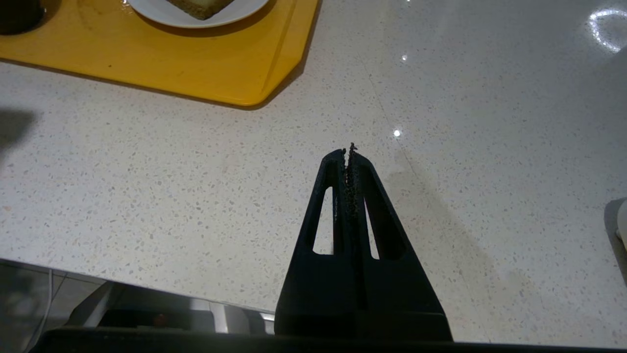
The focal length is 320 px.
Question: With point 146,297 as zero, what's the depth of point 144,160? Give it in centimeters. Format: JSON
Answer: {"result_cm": 4}

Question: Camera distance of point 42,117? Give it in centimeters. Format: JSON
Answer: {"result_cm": 33}

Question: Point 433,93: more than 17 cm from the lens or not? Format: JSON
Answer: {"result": true}

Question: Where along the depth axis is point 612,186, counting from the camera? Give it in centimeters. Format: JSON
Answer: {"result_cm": 35}

